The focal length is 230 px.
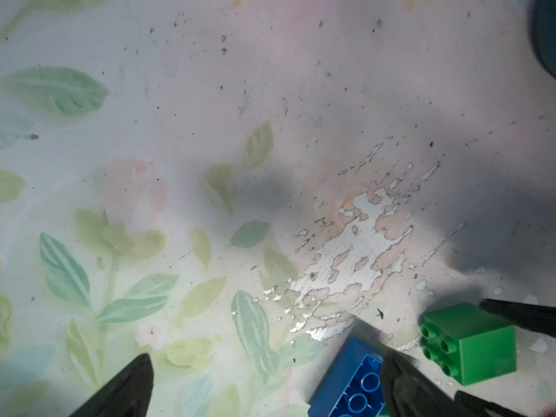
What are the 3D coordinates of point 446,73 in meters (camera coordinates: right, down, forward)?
(0.109, -0.081, 0.164)

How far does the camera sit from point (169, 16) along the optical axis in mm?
136

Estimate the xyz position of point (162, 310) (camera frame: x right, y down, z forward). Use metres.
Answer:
(-0.076, 0.063, 0.147)

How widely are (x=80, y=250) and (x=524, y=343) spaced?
1.093 ft

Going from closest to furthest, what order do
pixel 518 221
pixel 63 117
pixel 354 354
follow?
pixel 63 117 → pixel 354 354 → pixel 518 221

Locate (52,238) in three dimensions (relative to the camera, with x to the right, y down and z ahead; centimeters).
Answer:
(-13.6, 1.7, 13.4)

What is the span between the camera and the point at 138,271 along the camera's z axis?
14.3cm

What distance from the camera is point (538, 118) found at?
176mm

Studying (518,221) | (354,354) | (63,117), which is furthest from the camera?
(518,221)

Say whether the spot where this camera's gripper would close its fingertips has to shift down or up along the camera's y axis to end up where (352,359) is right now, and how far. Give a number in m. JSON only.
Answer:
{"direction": "down", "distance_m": 0.037}

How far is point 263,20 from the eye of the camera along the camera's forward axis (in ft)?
0.471

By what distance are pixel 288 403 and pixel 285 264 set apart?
0.324ft

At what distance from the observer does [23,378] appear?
0.446ft

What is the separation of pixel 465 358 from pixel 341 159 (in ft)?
0.461

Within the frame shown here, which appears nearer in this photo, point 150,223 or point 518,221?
point 150,223

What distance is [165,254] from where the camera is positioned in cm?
14.5

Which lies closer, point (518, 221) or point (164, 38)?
point (164, 38)

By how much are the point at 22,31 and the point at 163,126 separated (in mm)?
82

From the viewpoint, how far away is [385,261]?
0.167 m

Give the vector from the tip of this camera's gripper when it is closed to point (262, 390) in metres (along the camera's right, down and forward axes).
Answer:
(-0.006, 0.066, 0.070)

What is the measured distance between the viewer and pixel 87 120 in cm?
13.3

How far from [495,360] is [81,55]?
30.1 cm

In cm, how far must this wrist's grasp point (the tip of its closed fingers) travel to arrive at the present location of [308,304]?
7.6

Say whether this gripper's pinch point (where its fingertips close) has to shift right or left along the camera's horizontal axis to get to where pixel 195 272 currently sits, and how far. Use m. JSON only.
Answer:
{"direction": "left", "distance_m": 0.049}

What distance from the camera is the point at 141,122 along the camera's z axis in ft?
0.450

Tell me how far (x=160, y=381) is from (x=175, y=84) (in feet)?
0.588

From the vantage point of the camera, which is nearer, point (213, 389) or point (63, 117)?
point (63, 117)
